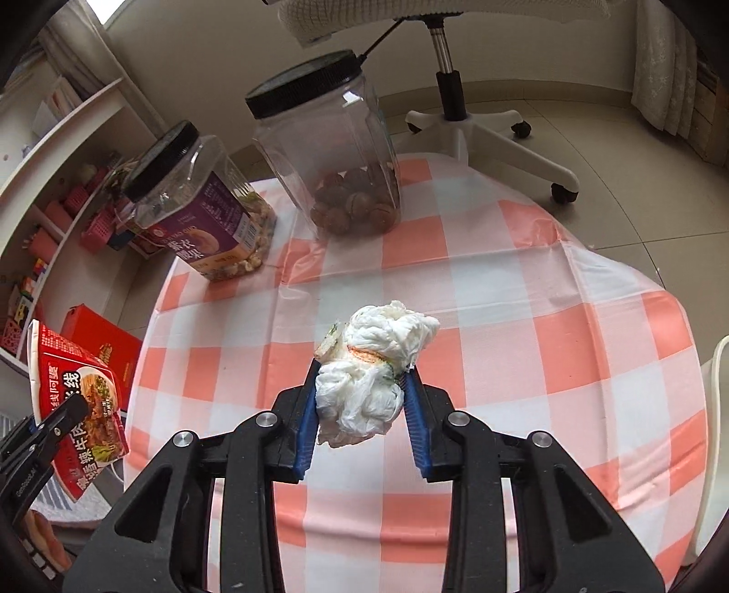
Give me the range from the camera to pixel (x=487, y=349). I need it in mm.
About 178 millimetres
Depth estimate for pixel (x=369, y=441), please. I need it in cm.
About 17.3 centimetres
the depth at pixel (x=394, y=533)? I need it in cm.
About 13.4 centimetres
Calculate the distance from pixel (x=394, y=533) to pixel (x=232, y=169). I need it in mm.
About 343 millimetres
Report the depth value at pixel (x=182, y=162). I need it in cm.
About 18.2 centimetres
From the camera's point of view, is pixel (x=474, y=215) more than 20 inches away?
Nope
